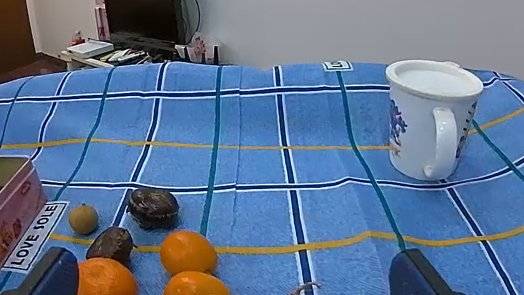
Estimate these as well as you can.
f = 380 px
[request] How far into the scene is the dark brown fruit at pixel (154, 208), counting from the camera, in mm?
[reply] ~290 mm
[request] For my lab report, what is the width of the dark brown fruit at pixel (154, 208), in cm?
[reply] ~4.0 cm
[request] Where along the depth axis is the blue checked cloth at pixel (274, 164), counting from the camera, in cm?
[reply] ~37.9 cm
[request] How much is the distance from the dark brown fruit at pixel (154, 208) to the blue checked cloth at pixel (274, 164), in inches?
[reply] ~5.5 in
